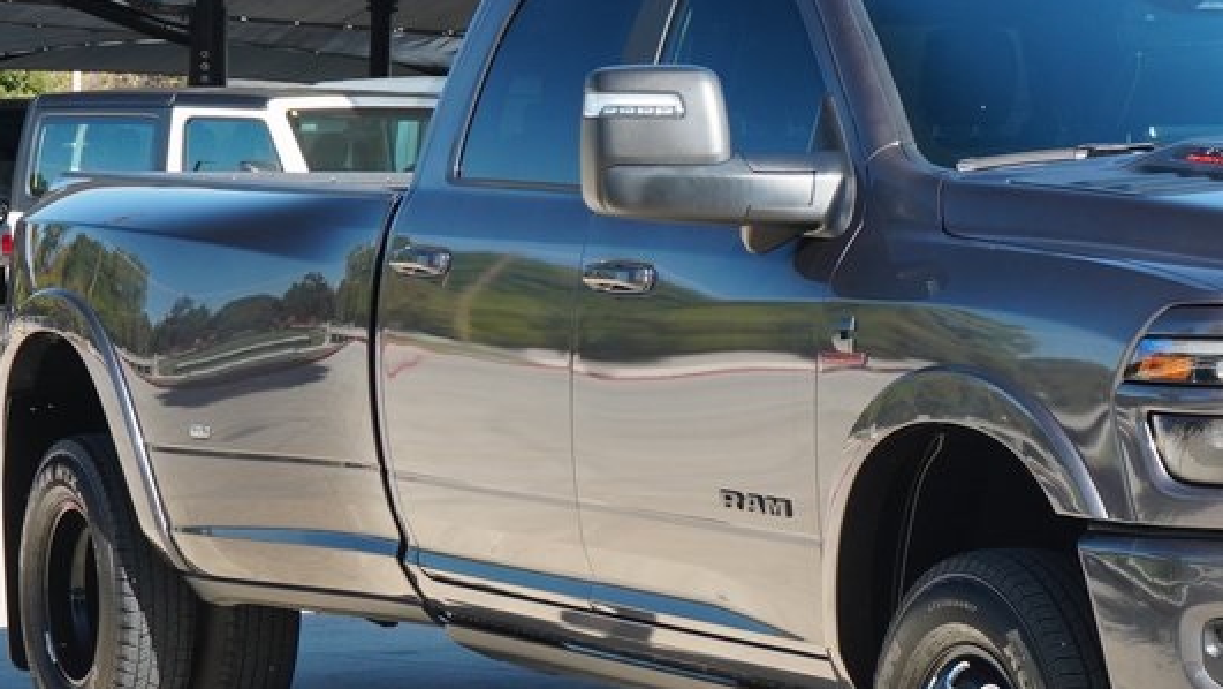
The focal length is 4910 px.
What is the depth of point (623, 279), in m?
9.881
